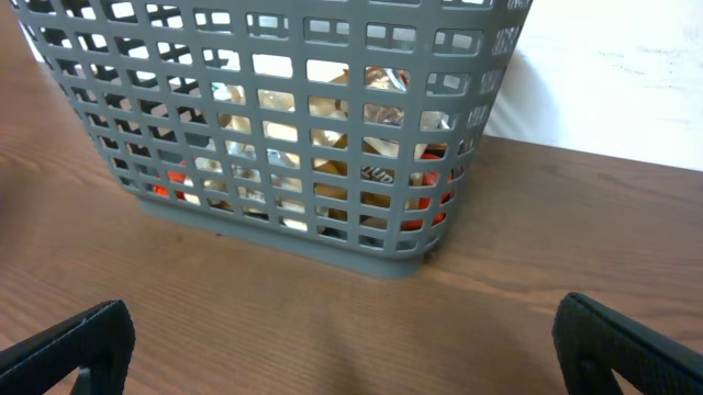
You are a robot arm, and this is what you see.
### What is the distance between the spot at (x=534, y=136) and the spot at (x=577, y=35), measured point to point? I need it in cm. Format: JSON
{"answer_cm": 15.0}

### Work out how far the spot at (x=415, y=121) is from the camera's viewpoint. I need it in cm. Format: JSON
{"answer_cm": 21.0}

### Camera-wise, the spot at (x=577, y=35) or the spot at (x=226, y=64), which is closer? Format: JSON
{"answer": "spot at (x=226, y=64)"}

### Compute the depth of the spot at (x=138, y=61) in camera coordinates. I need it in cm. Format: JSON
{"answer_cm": 24.7}

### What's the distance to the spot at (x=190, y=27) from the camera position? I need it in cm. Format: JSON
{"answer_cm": 21.5}

